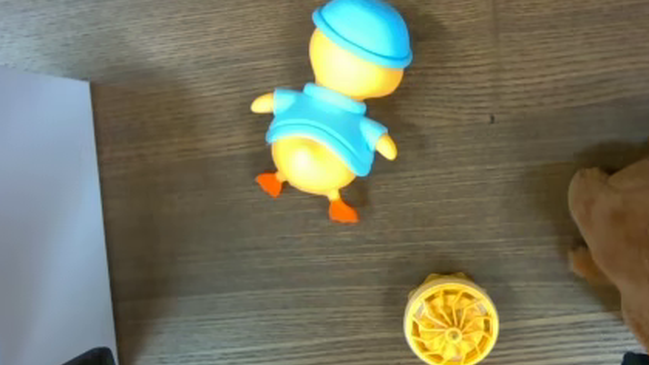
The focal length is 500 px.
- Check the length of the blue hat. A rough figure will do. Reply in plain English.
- Around 5 centimeters, longest side.
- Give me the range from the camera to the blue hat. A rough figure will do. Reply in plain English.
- About 24 centimeters.
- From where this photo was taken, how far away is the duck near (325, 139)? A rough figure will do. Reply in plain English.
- Approximately 24 centimeters.
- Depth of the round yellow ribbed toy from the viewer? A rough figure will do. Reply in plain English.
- Estimated at 27 centimeters.
